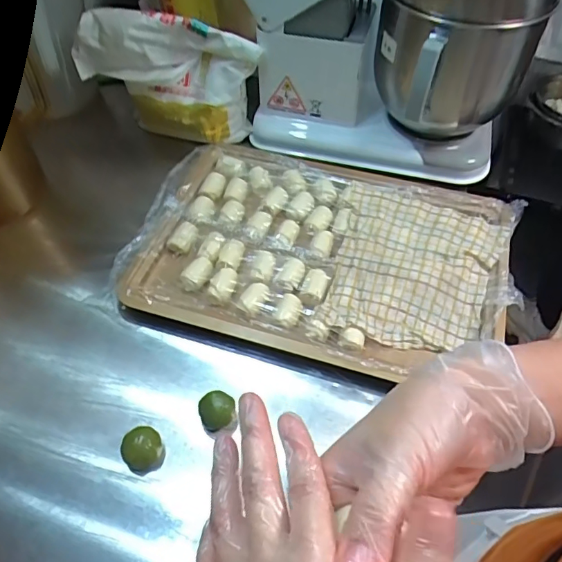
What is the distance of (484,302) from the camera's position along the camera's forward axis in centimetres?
62.0

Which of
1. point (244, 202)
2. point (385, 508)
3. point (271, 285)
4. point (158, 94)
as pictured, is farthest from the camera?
point (158, 94)

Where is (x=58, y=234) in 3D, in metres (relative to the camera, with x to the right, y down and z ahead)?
(-0.380, -0.079, 0.818)

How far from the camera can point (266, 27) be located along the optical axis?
2.471 feet

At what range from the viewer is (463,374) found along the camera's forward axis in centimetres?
23.7

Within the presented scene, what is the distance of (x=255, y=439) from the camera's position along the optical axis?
21.8 centimetres

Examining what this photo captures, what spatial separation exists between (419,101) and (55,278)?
664mm

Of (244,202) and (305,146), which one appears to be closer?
(244,202)

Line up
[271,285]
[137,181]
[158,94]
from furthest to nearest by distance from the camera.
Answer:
[137,181] > [158,94] > [271,285]

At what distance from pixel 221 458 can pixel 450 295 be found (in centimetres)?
46.3

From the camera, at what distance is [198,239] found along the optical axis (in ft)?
2.216

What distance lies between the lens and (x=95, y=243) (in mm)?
847

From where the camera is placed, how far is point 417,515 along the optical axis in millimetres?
181

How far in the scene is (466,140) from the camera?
0.763 m

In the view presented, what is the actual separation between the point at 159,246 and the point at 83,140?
0.492 meters

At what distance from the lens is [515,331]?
4.894 ft

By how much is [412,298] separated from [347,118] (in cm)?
49.2

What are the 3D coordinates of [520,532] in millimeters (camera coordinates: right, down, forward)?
(171, 179, 342)

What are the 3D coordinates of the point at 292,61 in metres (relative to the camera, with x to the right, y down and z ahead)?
(0.020, -0.390, 0.850)

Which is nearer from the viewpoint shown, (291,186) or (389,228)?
(389,228)

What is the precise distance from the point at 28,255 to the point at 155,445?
0.479m

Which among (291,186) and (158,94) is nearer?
(291,186)

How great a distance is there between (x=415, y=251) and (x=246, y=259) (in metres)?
0.231
